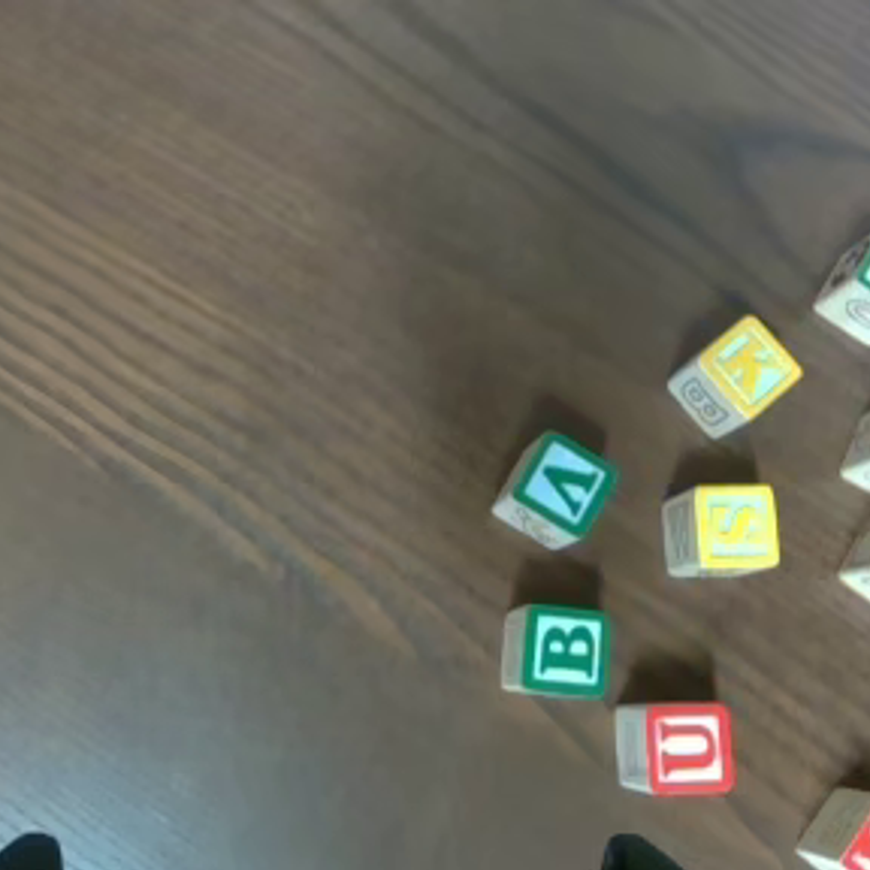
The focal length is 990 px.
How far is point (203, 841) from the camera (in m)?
0.356
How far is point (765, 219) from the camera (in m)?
0.405
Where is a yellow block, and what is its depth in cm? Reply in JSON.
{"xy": [753, 373], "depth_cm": 36.3}
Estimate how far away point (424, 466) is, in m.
0.381
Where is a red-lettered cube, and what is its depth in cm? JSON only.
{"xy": [672, 735], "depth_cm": 34.1}
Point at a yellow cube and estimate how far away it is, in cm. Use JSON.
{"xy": [720, 518], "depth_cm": 35.4}
